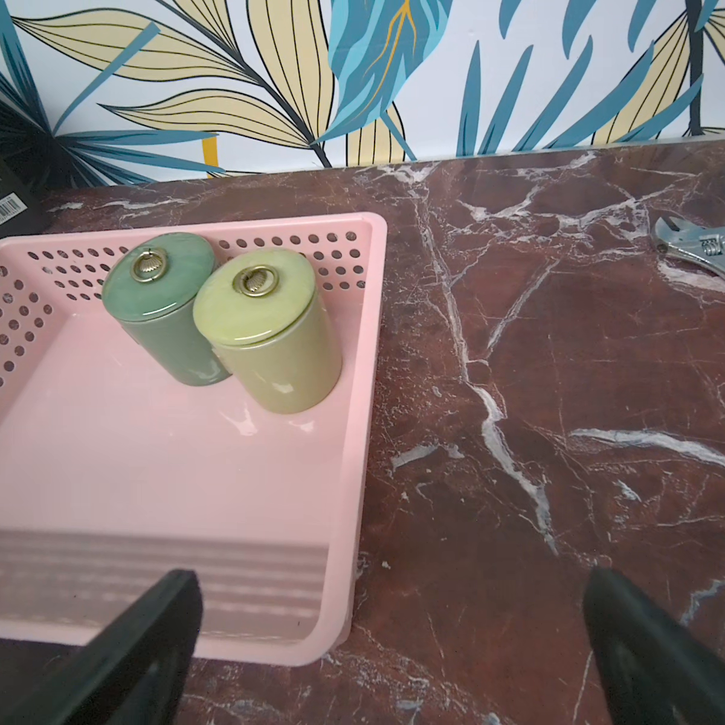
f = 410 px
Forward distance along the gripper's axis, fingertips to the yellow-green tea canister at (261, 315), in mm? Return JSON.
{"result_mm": 163}
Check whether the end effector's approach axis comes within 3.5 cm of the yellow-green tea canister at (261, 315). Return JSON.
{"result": false}
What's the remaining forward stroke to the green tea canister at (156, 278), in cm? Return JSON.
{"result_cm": 20.0}
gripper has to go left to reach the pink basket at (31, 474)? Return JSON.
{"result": true}
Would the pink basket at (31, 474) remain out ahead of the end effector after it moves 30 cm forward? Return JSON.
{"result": false}
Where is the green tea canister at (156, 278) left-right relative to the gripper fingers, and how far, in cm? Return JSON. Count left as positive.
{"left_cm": 15.7}
